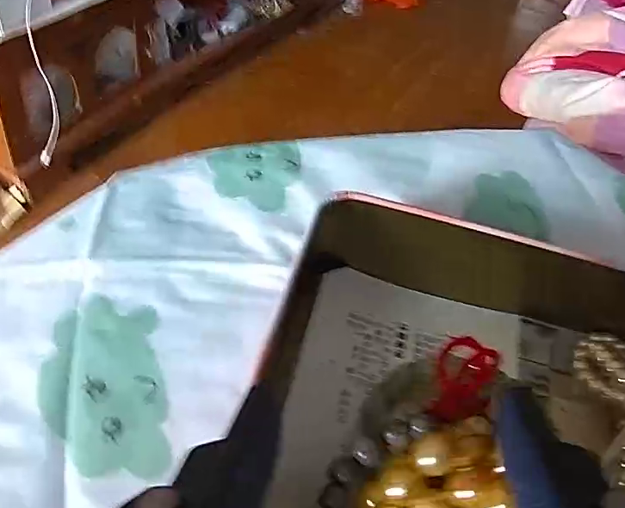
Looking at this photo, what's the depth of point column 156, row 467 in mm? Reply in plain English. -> Looks like 151 mm.
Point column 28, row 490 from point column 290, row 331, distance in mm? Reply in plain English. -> Best guess: 101 mm.
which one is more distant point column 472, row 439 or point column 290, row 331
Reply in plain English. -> Point column 290, row 331 is the farther one.
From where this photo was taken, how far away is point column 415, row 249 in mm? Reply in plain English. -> Around 186 mm.
